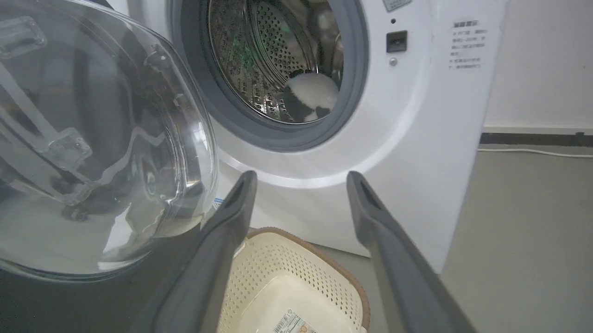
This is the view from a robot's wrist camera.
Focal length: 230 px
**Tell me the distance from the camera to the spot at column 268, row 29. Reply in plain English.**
The spot at column 268, row 29 sits about 0.605 m away.

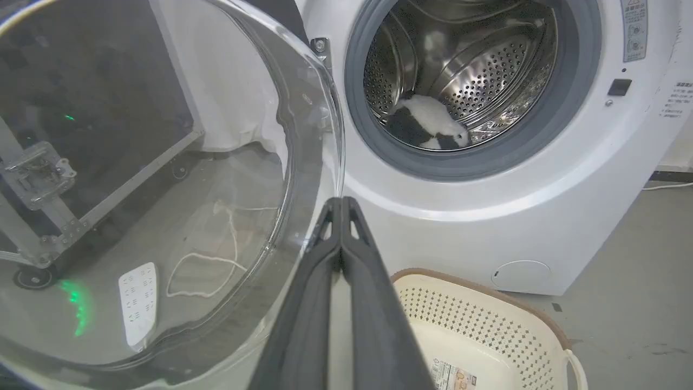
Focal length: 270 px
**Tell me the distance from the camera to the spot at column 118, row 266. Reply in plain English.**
The spot at column 118, row 266 sits about 0.765 m away.

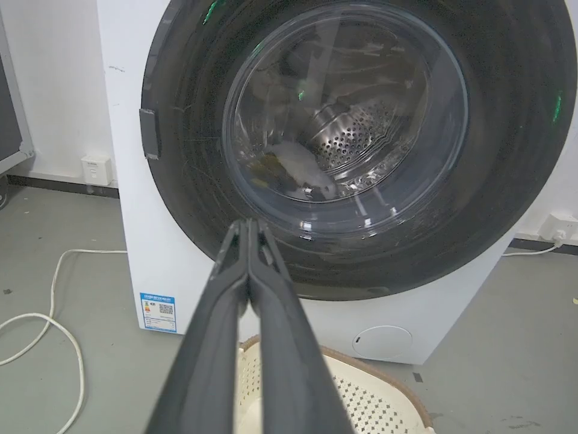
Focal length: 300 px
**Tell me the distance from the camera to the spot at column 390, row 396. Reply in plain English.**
The spot at column 390, row 396 sits about 0.488 m away.

